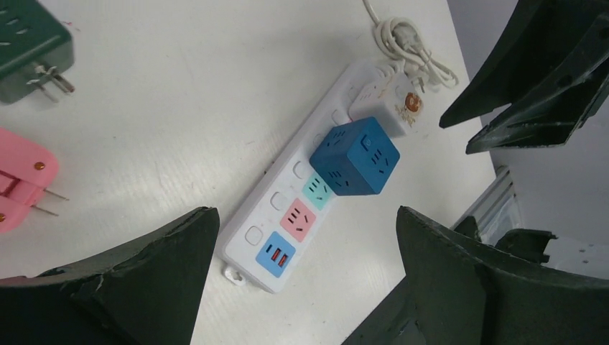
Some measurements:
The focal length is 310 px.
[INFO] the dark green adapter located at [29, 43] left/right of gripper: Left
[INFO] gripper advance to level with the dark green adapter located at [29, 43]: 3.8 inches
